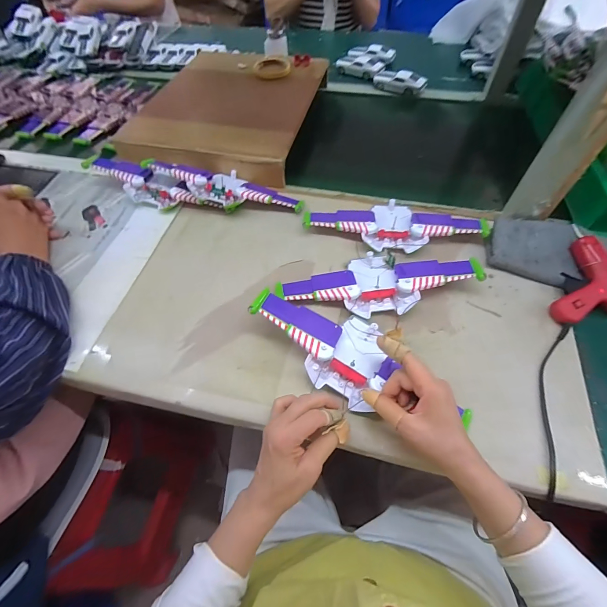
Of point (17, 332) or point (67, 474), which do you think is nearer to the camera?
point (17, 332)

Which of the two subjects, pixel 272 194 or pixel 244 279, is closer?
pixel 244 279

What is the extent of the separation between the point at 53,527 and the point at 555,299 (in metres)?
0.835

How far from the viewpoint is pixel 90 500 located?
56.2 centimetres

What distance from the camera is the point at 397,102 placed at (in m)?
0.857

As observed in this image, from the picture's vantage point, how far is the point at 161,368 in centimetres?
42.1

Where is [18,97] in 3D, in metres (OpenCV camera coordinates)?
(-0.739, -0.533, 0.808)

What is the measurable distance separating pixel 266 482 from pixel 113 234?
499 millimetres

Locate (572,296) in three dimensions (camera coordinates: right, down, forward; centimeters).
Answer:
(37.4, -1.0, 43.4)

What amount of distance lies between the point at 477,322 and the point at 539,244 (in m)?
0.174

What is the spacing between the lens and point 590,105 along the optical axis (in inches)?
14.81

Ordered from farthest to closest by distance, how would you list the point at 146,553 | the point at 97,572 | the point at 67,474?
the point at 146,553, the point at 97,572, the point at 67,474

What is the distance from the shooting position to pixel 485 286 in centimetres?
47.4

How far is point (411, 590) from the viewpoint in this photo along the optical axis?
309 millimetres

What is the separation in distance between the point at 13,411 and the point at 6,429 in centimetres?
2.1

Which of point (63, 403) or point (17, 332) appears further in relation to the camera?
point (63, 403)

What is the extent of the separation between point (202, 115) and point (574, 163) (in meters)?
0.708

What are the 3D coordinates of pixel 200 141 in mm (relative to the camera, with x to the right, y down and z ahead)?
(-200, -314, 604)

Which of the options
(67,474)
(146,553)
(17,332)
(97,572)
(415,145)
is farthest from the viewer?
(415,145)

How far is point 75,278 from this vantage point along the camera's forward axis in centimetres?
49.8

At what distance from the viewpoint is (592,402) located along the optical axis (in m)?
0.382

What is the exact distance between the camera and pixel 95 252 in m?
0.538

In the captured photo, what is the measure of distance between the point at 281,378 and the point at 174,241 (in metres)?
0.315
